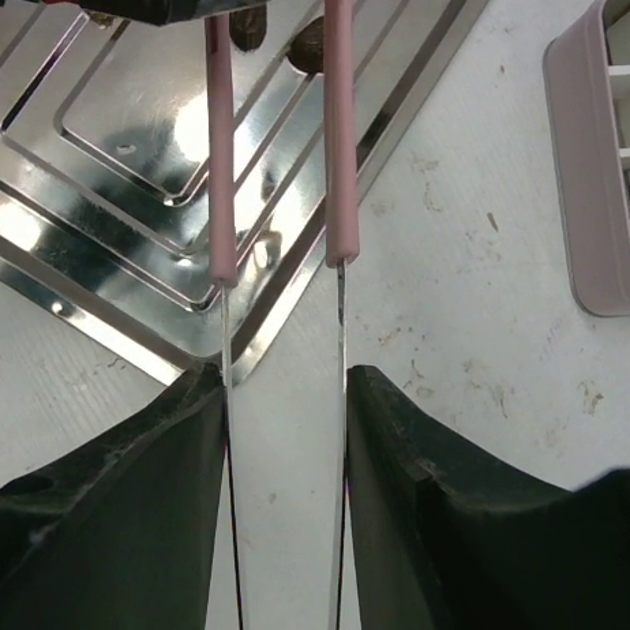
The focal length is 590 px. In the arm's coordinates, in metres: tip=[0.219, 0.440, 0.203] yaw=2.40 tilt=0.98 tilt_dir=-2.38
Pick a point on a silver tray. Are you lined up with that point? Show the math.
Silver tray: at (25, 138)
Going straight down, the gripper lands at: (256, 367)
Error right in the picture ~ -0.132 m
Error up in the picture ~ 0.128 m
Picture right, in the arm's axes = (cos(yaw), sin(yaw)) = (cos(2.40), sin(2.40)) = (-0.737, 0.675)
Picture up, in the arm's axes = (-sin(yaw), cos(yaw)) = (-0.675, -0.737)
Move = error right * picture right + error up * picture up = -0.132 * (-0.737, 0.675) + 0.128 * (-0.675, -0.737) = (0.011, -0.183) m
Goal = tip + move = (0.219, 0.440) + (0.011, -0.183) = (0.230, 0.257) m
Distance to move = sqrt(0.011**2 + (-0.183)**2) = 0.183 m
Lined up (within 0.02 m)? 0.183 >= 0.02, so no
